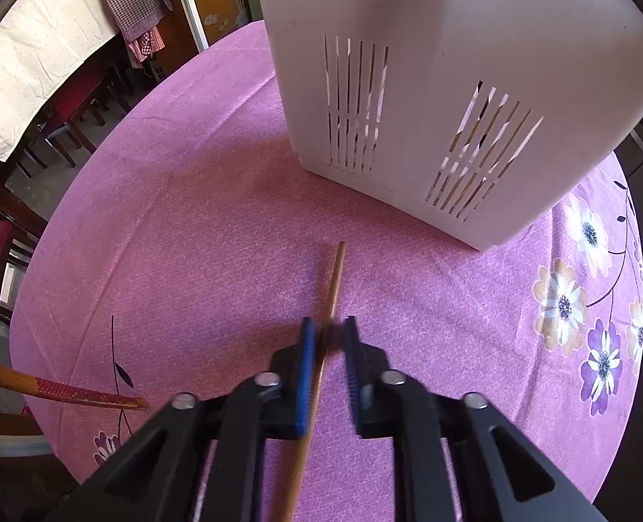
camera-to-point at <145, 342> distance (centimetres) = 12.9
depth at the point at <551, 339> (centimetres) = 11.6
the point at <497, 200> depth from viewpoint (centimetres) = 9.6
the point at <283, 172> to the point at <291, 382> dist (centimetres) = 12.6
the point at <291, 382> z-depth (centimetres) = 8.1
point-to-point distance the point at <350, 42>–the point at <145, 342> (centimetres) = 17.6
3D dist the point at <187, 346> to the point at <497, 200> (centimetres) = 16.8
